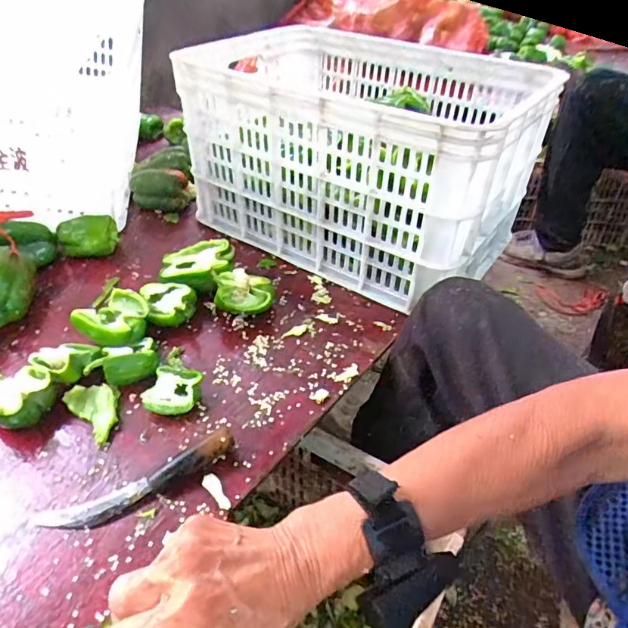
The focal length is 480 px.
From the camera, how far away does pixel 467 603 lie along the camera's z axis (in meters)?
0.725

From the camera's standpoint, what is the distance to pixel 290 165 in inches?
27.63

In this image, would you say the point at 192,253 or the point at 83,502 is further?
the point at 192,253

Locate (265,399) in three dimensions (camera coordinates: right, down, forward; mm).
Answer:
(-59, 104, 585)

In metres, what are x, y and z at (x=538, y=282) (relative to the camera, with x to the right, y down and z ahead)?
(0.647, -0.091, 1.377)

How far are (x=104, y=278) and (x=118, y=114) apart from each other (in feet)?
1.830

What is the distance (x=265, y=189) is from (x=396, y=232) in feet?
0.748

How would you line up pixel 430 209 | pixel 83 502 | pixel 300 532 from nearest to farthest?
pixel 300 532 < pixel 83 502 < pixel 430 209

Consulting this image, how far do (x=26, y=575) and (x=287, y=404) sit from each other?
0.986 feet

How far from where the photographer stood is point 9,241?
732mm

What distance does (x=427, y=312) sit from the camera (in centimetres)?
58.0

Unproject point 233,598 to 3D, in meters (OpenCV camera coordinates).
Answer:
(-0.045, 0.158, 0.265)

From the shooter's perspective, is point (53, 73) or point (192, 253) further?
point (53, 73)

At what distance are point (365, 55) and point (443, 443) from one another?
34.65 inches

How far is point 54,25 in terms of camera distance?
3.404 ft

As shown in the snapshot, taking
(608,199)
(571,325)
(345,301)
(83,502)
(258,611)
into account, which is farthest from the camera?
(608,199)

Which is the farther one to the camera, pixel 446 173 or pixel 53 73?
pixel 53 73

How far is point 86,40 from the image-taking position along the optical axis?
1038mm

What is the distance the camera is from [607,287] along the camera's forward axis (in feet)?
4.465

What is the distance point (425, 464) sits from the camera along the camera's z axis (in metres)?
0.318

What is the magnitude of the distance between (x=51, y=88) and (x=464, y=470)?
4.056 feet

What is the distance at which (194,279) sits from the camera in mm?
698

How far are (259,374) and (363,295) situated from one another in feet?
0.726
